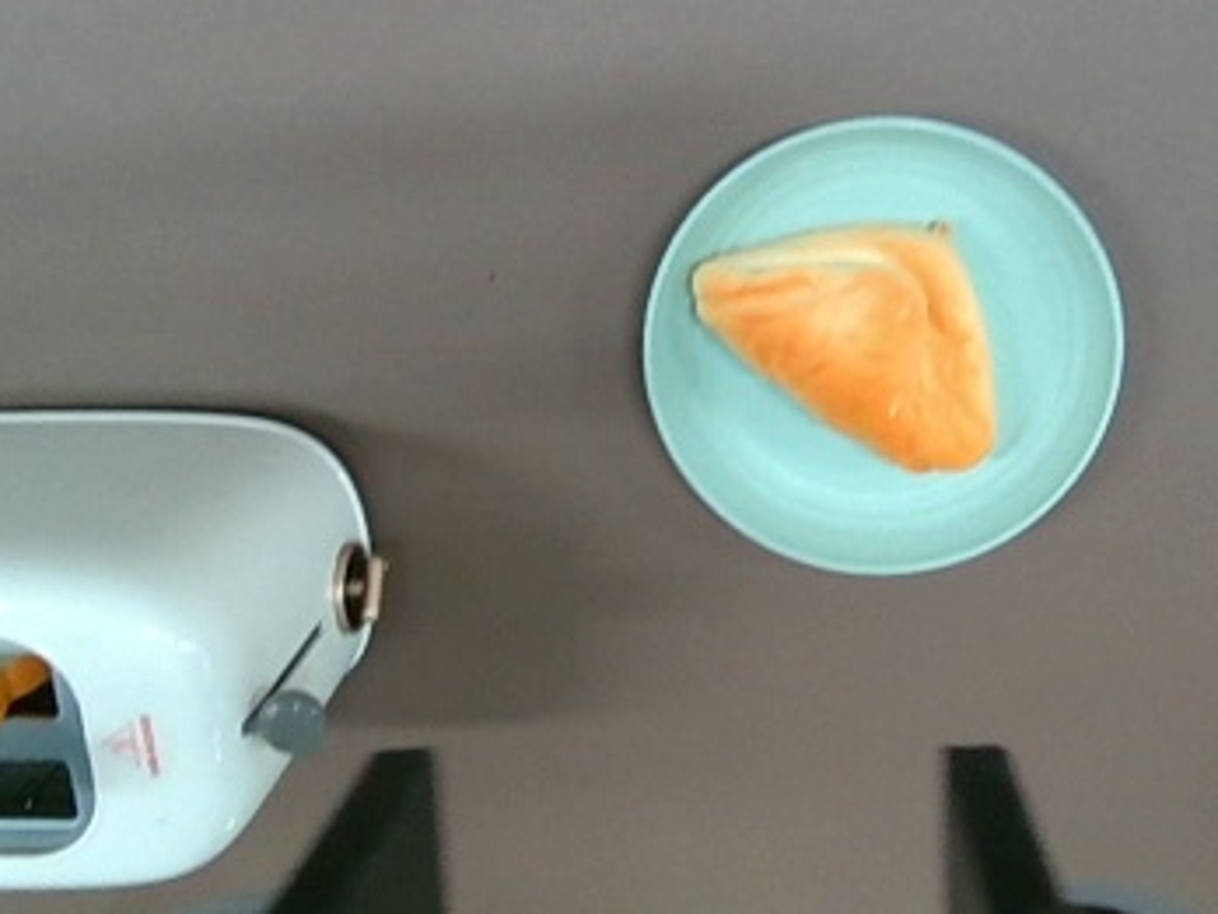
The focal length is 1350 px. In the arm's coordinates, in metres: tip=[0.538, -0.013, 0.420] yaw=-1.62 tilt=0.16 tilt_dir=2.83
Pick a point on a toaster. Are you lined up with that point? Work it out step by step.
Toaster: at (183, 558)
Spot straight below the gripper: (806, 154)
Gap right in the picture ≈ -0.222 m
Gap up in the picture ≈ -0.121 m
Picture right, in the arm's axes = (cos(yaw), sin(yaw)) = (cos(-1.62), sin(-1.62)) = (-0.049, -0.999)
Picture up, in the arm's axes = (-sin(yaw), cos(yaw)) = (0.999, -0.049)
Move = gap right × picture right + gap up × picture up = -0.222 × (-0.049, -0.999) + (-0.121) × (0.999, -0.049) = (-0.110, 0.228) m
Target = tip + move = (0.538, -0.013) + (-0.110, 0.228) = (0.428, 0.215) m
Distance to move = √((-0.110)² + 0.228²) = 0.253 m
Lined up (within 0.02 m)? 0.253 ≥ 0.02, so no
